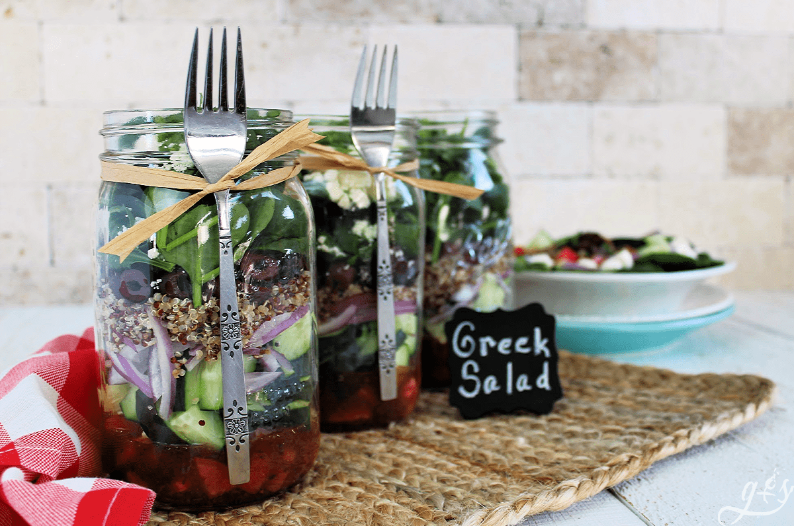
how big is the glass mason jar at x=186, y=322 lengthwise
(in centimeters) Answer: 17.1 centimeters
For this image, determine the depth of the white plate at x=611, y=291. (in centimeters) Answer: 67.6 centimeters
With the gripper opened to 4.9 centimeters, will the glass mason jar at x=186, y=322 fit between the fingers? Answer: No
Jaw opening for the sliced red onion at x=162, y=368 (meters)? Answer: 0.010 meters
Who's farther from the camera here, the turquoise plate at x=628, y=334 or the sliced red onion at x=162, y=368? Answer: The turquoise plate
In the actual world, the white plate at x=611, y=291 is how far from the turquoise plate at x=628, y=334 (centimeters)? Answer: 3.2 centimeters
